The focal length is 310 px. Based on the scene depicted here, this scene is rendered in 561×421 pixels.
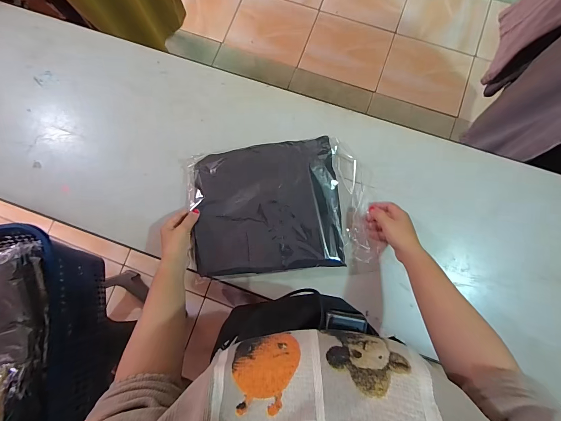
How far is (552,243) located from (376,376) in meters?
0.595

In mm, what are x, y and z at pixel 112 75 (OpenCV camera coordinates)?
(-399, -322, 726)

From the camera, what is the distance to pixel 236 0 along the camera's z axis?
1.547 metres

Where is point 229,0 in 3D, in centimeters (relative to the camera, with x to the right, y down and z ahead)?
(-25.8, -106.4, 154.6)

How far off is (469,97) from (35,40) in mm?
1608

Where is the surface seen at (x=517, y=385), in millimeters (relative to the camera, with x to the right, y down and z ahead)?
(253, 187, 327)

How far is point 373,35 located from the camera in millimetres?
1499

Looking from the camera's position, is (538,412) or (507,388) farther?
(507,388)

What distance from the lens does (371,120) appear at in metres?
0.678

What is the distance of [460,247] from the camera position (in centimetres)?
63.6

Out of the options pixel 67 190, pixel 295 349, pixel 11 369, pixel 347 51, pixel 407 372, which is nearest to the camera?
pixel 407 372

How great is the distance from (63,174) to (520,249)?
40.13 inches

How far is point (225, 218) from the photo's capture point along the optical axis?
2.017 ft

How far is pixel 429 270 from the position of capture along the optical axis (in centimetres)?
48.1

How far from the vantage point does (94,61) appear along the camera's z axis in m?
0.728

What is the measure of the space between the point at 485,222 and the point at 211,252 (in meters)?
0.573

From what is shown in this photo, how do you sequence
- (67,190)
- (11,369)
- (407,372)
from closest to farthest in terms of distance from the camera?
1. (407,372)
2. (11,369)
3. (67,190)

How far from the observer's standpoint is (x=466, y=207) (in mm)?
656

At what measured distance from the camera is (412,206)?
2.240ft

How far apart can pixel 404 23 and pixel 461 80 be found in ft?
1.293

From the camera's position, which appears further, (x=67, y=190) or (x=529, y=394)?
(x=67, y=190)

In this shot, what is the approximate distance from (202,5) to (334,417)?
1818mm

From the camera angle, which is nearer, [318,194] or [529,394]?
[529,394]
